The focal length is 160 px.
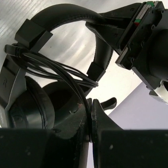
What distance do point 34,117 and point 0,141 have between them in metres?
0.142

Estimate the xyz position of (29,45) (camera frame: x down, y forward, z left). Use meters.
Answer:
(-0.035, 0.145, 0.049)

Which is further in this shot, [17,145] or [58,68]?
[58,68]

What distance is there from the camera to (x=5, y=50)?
0.150m

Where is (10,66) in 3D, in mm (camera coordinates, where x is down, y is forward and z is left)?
(-17, 156, 70)

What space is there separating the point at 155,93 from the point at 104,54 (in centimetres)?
10.0

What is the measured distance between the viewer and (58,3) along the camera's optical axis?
8.96 inches

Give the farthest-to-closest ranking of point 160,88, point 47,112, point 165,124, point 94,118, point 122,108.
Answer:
point 122,108, point 165,124, point 160,88, point 47,112, point 94,118

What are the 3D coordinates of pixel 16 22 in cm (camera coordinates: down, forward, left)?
(-8.1, 21.5, 8.9)

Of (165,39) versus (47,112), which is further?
(47,112)

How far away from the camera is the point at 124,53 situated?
0.506ft

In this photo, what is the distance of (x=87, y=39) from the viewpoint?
1.018ft

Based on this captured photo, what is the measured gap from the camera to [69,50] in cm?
30.3

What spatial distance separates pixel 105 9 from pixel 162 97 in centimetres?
18.6

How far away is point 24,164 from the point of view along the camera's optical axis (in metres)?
0.031

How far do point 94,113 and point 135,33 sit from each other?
9.4 cm

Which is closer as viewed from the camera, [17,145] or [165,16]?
[17,145]

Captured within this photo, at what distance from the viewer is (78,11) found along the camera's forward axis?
0.162m

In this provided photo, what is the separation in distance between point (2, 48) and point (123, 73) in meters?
0.375

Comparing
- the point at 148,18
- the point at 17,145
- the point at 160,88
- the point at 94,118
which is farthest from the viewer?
the point at 160,88

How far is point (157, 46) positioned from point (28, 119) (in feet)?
0.507

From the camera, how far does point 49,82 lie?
33.1 centimetres

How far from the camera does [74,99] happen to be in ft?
0.784
